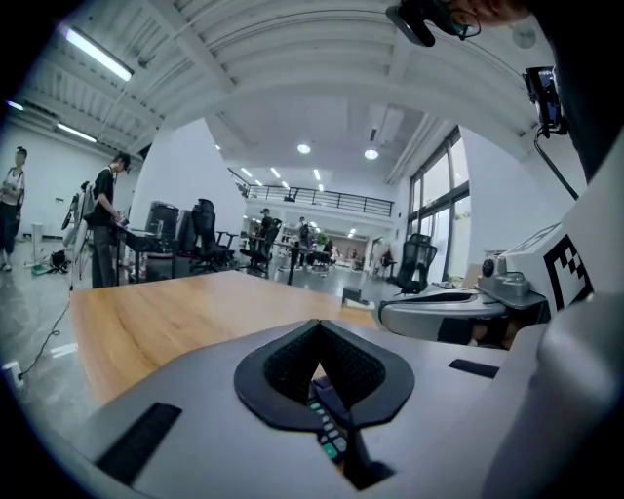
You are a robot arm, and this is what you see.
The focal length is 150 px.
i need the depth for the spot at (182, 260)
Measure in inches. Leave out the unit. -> 87.6
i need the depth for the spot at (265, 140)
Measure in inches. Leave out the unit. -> 198.6
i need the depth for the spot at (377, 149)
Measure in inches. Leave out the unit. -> 189.3
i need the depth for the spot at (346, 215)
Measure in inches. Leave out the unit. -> 238.3
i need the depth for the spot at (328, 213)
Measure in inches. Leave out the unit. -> 240.0
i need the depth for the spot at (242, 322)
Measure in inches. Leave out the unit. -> 17.1
